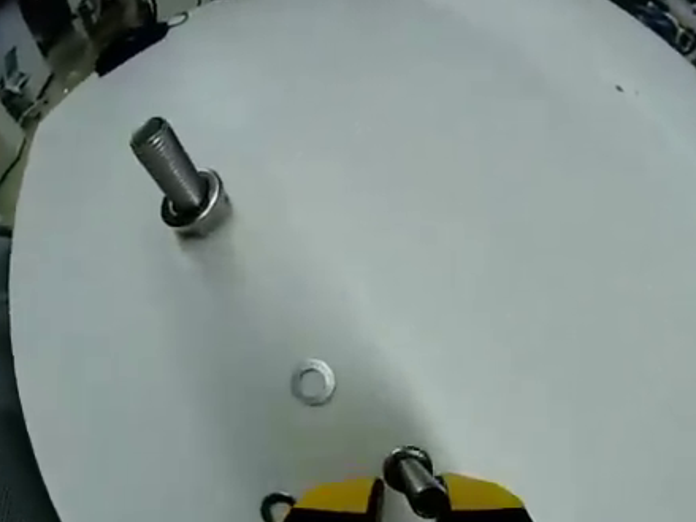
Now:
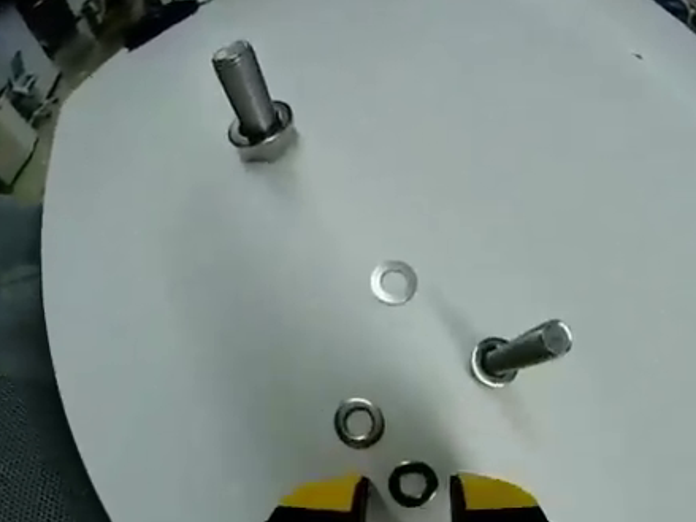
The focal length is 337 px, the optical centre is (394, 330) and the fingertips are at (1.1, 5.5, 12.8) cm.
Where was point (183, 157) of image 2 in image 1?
[121, 220]
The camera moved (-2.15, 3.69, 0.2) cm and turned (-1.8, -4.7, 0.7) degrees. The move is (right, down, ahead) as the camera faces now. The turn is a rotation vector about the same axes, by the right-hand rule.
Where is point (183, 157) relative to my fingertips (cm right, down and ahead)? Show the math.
Same point in image 1: (121, 220)
Lens distortion: too large to triangulate
Estimated depth ≈ 15.8 cm
Right of the camera ≈ -13.2 cm
Down from the camera ≈ -10.7 cm
From the fingertips = (right, down, depth) - fingertips = (-13.2, -10.7, 15.8) - (1.1, 5.5, 12.8) = (-14.3, -16.2, 3.0) cm
Would closing now pinch that exact spot? no
